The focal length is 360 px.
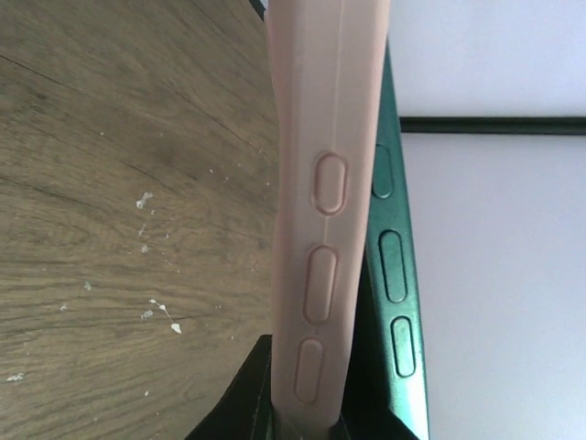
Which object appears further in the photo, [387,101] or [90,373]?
[90,373]

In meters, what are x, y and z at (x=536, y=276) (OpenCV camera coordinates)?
(0.460, 0.102, 0.682)

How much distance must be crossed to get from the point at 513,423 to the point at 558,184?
1.512 ft

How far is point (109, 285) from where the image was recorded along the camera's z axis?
31.1cm

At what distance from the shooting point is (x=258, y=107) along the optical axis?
506 mm

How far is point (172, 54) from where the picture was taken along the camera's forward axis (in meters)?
0.349

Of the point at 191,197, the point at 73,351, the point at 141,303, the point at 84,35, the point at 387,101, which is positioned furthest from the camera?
the point at 191,197

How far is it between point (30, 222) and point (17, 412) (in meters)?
0.137

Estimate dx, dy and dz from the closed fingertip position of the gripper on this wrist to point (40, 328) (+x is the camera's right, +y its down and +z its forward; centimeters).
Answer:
(-18.9, 4.3, 16.6)

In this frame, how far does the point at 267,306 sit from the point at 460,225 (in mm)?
438

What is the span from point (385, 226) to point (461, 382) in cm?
78.2

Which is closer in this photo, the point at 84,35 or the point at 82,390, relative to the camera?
the point at 84,35

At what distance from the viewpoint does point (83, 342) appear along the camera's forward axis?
295 millimetres

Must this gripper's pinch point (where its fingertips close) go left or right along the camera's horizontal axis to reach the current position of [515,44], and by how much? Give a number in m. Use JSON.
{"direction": "right", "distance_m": 0.318}

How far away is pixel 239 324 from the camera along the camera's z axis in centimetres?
52.2

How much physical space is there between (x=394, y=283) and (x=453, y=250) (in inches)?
29.82

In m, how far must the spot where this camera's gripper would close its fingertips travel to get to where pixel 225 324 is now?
0.418

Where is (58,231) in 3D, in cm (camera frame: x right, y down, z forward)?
(-17.8, 0.6, 26.5)

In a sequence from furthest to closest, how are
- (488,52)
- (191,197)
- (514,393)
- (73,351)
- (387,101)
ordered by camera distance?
(514,393) → (488,52) → (191,197) → (73,351) → (387,101)

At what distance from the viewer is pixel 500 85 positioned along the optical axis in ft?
2.041

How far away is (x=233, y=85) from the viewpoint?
17.60 inches

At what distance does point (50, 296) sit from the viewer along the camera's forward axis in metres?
0.265

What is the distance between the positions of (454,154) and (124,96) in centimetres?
67.9

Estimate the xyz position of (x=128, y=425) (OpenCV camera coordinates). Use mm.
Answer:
(-165, 199, 349)

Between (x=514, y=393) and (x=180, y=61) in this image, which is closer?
(x=180, y=61)

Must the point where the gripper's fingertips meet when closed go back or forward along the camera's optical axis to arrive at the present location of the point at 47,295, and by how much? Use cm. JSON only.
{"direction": "forward", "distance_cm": 16.8}

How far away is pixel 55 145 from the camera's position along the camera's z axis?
257 mm
